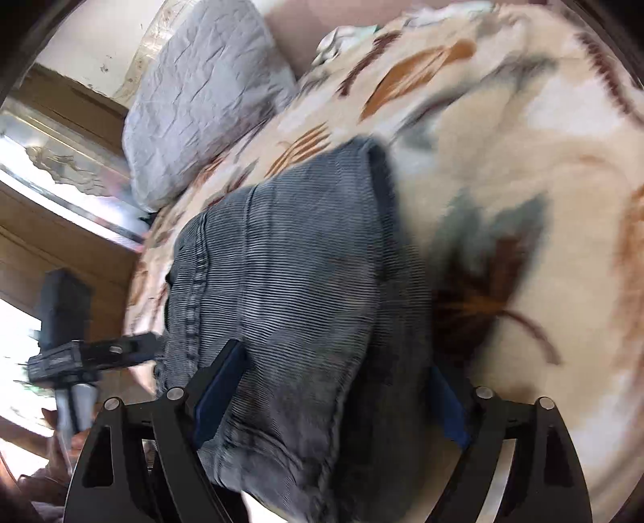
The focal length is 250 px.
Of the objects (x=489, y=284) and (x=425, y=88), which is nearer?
(x=489, y=284)

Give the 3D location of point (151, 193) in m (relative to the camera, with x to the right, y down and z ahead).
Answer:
(-0.486, -0.226, 0.535)

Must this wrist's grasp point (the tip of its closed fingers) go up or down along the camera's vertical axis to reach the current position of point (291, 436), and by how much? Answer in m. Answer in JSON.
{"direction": "down", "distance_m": 0.031}

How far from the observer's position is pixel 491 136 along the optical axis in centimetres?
11.0

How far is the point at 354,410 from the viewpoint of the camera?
8.4cm

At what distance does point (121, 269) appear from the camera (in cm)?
74.9

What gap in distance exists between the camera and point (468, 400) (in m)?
0.06

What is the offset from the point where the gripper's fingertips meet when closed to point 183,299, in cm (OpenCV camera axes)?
(-8.8, -2.2, 0.3)

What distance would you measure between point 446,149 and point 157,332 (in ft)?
1.46

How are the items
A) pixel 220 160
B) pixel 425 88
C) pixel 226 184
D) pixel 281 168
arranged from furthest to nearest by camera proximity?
pixel 220 160 → pixel 226 184 → pixel 281 168 → pixel 425 88

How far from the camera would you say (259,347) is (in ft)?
0.34

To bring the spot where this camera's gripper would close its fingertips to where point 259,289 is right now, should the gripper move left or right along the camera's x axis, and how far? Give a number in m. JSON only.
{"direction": "left", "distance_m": 0.032}

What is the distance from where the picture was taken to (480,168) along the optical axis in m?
0.11

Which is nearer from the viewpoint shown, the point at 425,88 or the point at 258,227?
the point at 258,227

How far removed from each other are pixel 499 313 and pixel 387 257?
59mm

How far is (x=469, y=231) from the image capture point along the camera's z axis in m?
0.11

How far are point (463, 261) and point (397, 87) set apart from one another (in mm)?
205

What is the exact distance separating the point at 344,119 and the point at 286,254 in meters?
0.20

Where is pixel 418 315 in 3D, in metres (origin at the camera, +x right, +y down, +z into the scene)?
(0.037, 0.016, 0.094)

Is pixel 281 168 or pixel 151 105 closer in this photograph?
pixel 281 168

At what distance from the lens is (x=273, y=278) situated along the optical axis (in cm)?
10.8

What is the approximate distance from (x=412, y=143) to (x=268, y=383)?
0.14 metres

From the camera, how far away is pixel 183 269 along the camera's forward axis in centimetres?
13.9

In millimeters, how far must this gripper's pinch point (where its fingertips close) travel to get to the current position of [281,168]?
219

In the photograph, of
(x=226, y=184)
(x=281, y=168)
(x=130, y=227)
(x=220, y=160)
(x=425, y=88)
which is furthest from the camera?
(x=130, y=227)

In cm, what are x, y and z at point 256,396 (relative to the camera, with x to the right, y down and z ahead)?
(-3.2, 5.6, 10.1)

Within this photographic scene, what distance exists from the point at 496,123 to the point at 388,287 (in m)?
0.13
